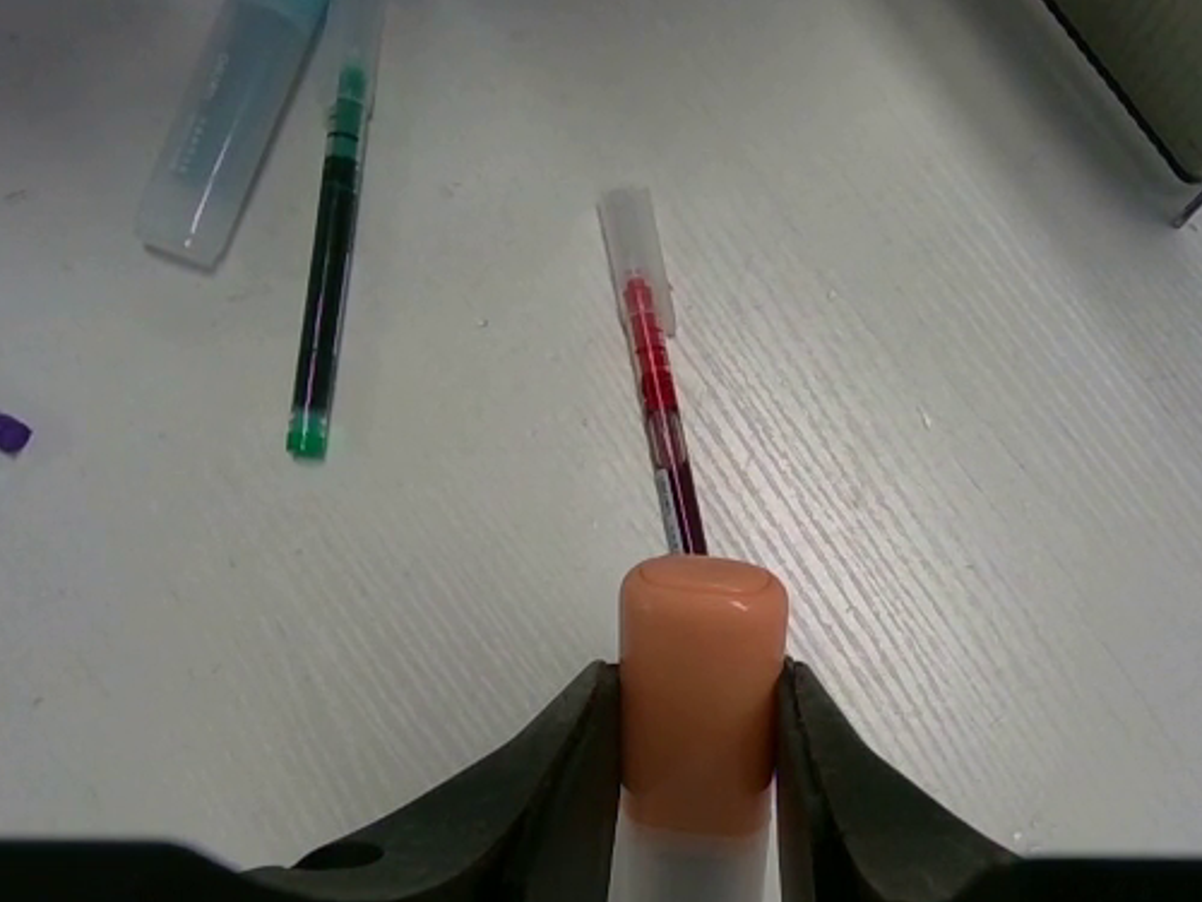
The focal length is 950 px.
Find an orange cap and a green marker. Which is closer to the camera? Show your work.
Orange cap: at (705, 621), depth: about 12.7 cm
Green marker: at (352, 32), depth: about 27.5 cm
Comparison: 12.7 < 27.5
Answer: orange cap
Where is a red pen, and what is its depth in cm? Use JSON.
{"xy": [647, 313], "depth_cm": 26.4}
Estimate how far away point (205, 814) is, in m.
0.251
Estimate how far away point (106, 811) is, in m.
0.250
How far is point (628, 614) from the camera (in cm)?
13.1
